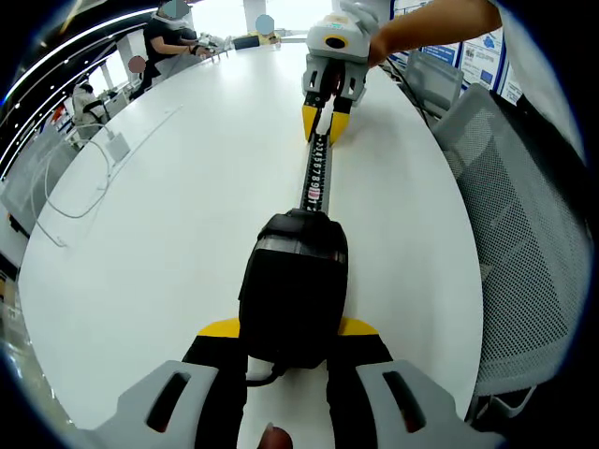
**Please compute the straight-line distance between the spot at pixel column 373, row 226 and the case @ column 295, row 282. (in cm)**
14.7

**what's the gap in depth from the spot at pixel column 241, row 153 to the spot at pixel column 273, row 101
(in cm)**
9.5

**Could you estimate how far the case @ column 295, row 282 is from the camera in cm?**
7.0

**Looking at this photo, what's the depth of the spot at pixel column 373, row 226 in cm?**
19.1

